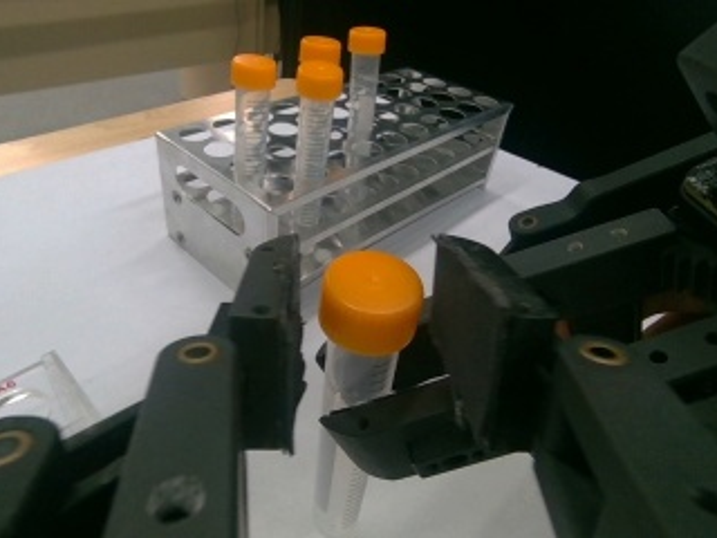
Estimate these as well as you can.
Operator: As seen in the photo, which lies farther from the camera: the orange cap at (x=370, y=301) or the spot at (x=278, y=462)?
Robot: spot at (x=278, y=462)
Operator: The spot at (x=612, y=106) is how far from the orange cap at (x=370, y=301) (mm)? Leave out the unit.
Robot: 933
Operator: I'm checking: the spot at (x=290, y=180) further than 100 millimetres from the camera?
Robot: Yes.
Operator: camera distance: the spot at (x=494, y=494) less than the spot at (x=265, y=167)?
Robot: Yes.
Operator: Camera distance of the spot at (x=355, y=32) (mm)? Leave out the unit.
Robot: 275
Operator: Say how far the spot at (x=278, y=462) is from the spot at (x=355, y=32). (in mm) Leave out the unit.
Robot: 230
Operator: Depth estimate for the spot at (x=612, y=106), please. (in mm) Leave out the unit.
Robot: 873
Operator: depth of the spot at (x=146, y=263)
(in mm) Leave out the unit.
Robot: 292
